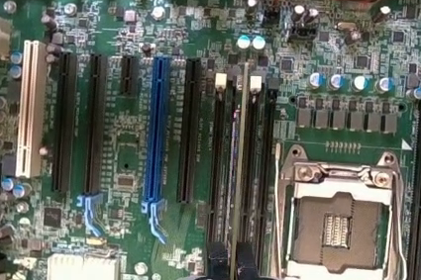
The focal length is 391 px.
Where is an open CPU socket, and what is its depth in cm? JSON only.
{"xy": [336, 224], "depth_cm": 24.0}
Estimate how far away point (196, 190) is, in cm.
24.9
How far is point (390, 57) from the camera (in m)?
0.24
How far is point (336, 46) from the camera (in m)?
0.24
